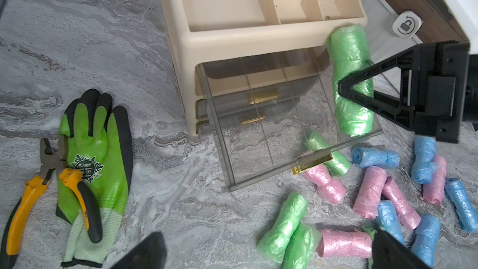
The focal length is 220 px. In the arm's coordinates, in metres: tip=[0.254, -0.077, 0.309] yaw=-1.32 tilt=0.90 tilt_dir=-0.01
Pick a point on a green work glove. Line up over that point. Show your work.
Green work glove: at (96, 173)
Going straight down, the gripper lands at: (214, 225)
Error right in the picture ≈ -0.180 m
Error up in the picture ≈ 0.067 m
Picture right, in the arm's axes = (cos(yaw), sin(yaw)) = (cos(-1.32), sin(-1.32)) = (0.248, -0.969)
Picture up, in the arm's axes = (-sin(yaw), cos(yaw)) = (0.969, 0.248)
Move = error right × picture right + error up × picture up = -0.180 × (0.248, -0.969) + 0.067 × (0.969, 0.248) = (0.020, 0.191) m
New position = tip + move = (0.254, -0.077) + (0.020, 0.191) = (0.274, 0.114) m
Distance to move = √(0.020² + 0.191²) = 0.192 m
Lined up before moving (within 0.02 m)? 0.192 ≥ 0.02, so no
